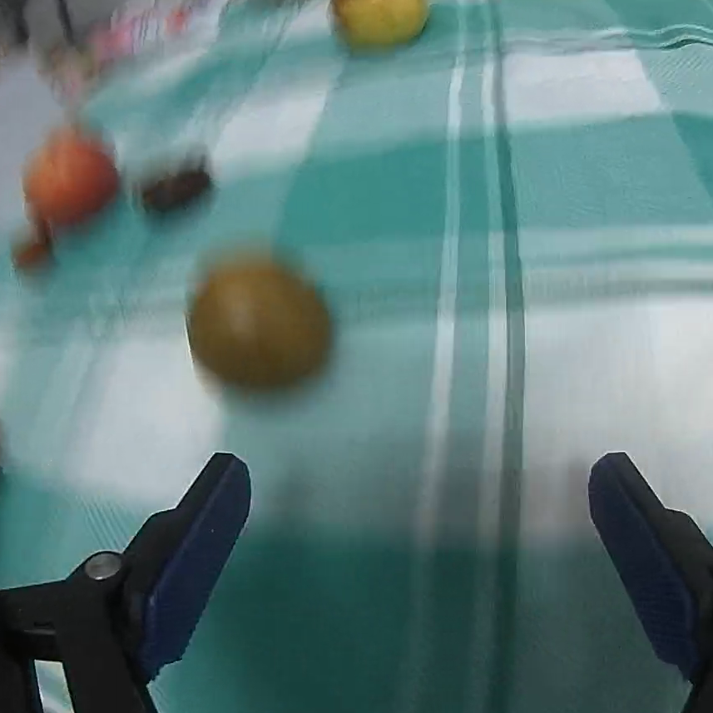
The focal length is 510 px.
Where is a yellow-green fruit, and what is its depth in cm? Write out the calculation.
Position in the image: (258, 326)
Endpoints: (259, 255), (259, 388)
Apparent size = 388 - 255 = 133 px
Physical size ≈ 4.0 cm
Distance = focal length · physical size / apparent size = 510 · 4.0 / 133 = 15.3 cm
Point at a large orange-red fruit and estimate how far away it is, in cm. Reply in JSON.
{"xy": [73, 172], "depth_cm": 23.7}
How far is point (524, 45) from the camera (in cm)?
26.1
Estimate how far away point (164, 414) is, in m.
0.178
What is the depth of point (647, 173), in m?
0.184
